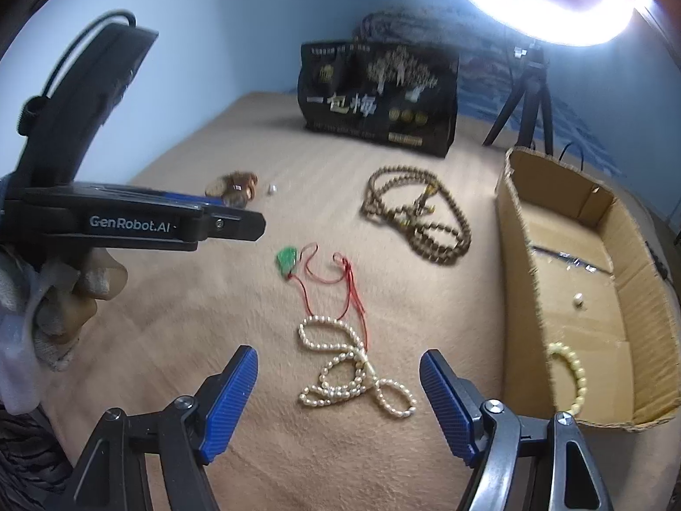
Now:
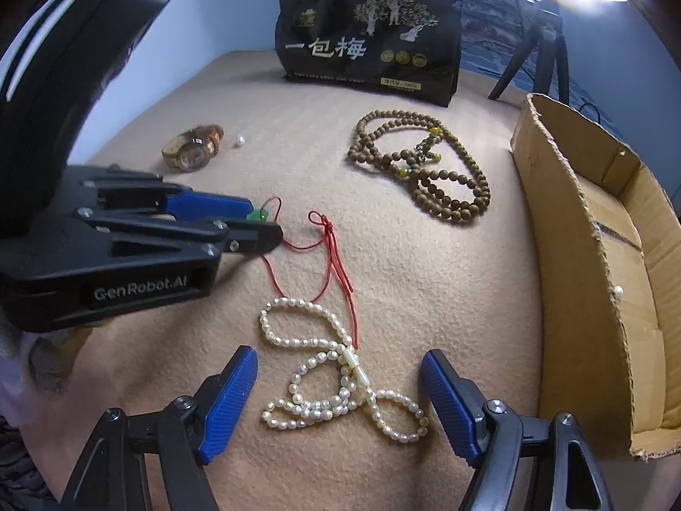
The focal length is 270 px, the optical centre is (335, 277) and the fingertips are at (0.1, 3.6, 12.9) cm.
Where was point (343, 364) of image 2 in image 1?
[357, 361]
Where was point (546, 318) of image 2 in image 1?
[508, 331]
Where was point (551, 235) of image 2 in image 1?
[512, 270]
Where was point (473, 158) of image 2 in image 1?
[461, 208]
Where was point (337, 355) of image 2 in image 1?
[353, 355]
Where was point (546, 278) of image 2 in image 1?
[510, 301]
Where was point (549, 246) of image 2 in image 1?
[511, 278]
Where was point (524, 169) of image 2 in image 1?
[501, 216]
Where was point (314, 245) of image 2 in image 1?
[338, 279]
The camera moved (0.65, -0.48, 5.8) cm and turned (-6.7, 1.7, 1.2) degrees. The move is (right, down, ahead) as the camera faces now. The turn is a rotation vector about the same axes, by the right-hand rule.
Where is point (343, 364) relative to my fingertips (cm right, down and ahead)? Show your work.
Match in image 1: (357, 361)
Lens distortion: small
Corrected for the turn = (357, 361) rotated by (6.7, -1.7, -1.2) degrees = (350, 327)
Disparity in y = 327 − 364 = -37 px
Pixels from centre = 327 − 277 = 50 px
Depth = (focal length × move down − pixels from centre × move ahead) / disparity = (270 × (-0.48) − 50 × 5.8) / (-37) = (-129.6 − 290) / (-37) = -419.6 / (-37) = 11.3 cm
Right of the camera = (x − centre x) × depth / focal length = (343 − 335) × 11.3 / 270 = 0.3 cm
Down from the camera = (y − centre y) × depth / focal length = (364 − 277) × 11.3 / 270 = 3.6 cm
From the fingertips = (right, down, depth) − fingertips = (0.3, 3.6, 11.3) − (0.1, 3.6, 12.9) = (0.2, 0.0, -1.6) cm
Between the fingers? yes
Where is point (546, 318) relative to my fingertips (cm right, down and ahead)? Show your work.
Match in image 1: (508, 331)
Lens distortion: too large to triangulate
Depth by eye ≈ 11.1 cm
Right of the camera ≈ 11.3 cm
Down from the camera ≈ 2.2 cm
From the fingertips = (right, down, depth) − fingertips = (11.3, 2.2, 11.1) − (0.1, 3.6, 12.9) = (11.2, -1.4, -1.8) cm
Between the fingers? no
